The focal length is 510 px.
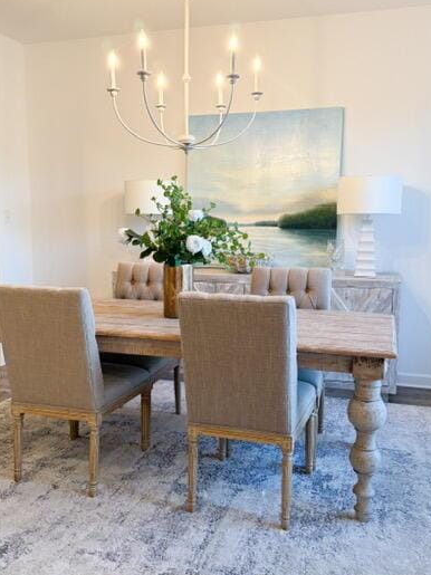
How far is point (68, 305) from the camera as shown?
2199 mm

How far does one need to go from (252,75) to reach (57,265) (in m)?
2.48

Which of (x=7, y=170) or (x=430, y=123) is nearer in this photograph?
(x=430, y=123)

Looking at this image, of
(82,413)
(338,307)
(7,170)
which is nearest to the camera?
(82,413)

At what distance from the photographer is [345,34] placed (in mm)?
3947

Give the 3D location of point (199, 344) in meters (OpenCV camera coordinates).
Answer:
(-0.07, 0.23, 2.06)

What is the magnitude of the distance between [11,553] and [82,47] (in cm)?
415

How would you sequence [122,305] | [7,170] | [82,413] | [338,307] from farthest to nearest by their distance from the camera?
[7,170]
[338,307]
[122,305]
[82,413]

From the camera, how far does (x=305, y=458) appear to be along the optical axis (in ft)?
8.89

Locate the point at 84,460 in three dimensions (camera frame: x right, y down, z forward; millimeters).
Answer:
(-701, 925, 2729)

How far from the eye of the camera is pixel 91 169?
15.4 ft

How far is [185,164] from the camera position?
4.41 metres

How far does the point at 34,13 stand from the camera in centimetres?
397

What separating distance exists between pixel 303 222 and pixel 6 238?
8.76 feet

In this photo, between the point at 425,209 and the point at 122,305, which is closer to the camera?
the point at 122,305

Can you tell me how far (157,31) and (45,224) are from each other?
202 cm

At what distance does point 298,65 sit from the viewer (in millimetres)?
4067

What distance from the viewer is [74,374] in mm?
2308

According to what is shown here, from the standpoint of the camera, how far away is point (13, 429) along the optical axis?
8.09 feet

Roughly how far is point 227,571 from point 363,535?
599 mm

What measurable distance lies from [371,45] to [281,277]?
2108 millimetres

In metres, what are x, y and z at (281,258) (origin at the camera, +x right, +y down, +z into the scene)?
(0.54, -0.24, 4.18)

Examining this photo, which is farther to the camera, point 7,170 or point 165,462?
point 7,170
